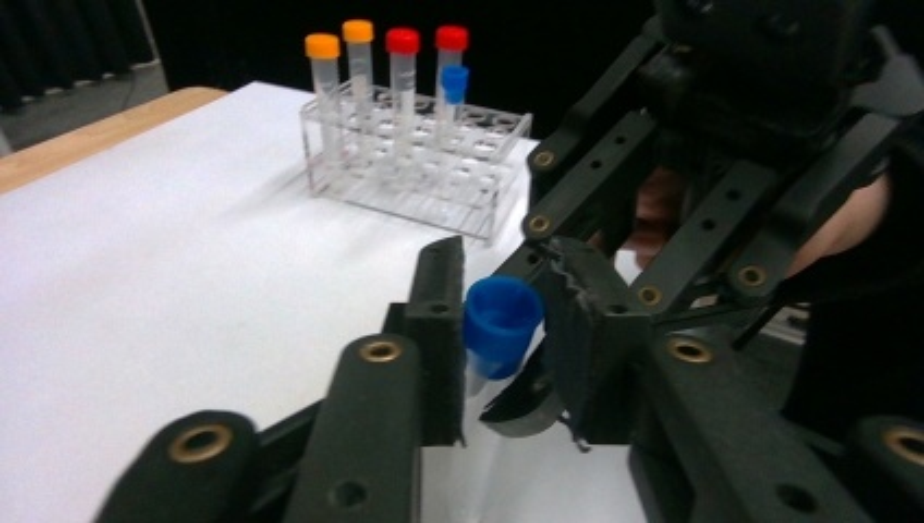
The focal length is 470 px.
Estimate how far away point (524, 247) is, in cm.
13.5
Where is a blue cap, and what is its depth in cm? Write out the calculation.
Pixel: (500, 325)
Endpoints: (478, 360), (518, 280)
Apparent size = sqrt((518 - 478)**2 + (360 - 280)**2) = 89 px
Physical size ~ 2.0 cm
Depth = focal length * physical size / apparent size = 470 * 2.0 / 89 = 10.6 cm
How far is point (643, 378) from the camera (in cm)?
7.0
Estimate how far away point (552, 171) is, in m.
0.14
